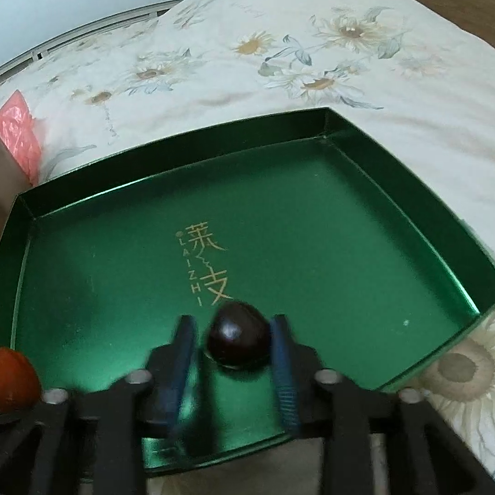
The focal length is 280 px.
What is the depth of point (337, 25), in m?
0.370
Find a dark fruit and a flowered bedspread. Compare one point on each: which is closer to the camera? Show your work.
Dark fruit: pixel (239, 336), depth ≈ 10.9 cm
Flowered bedspread: pixel (420, 108), depth ≈ 25.5 cm
Comparison: 10.9 < 25.5
Answer: dark fruit
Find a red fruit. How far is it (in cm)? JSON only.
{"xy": [6, 384], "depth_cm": 8.0}
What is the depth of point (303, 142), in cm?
24.5
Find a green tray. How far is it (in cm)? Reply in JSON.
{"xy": [290, 213], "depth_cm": 18.9}
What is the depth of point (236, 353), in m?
0.109
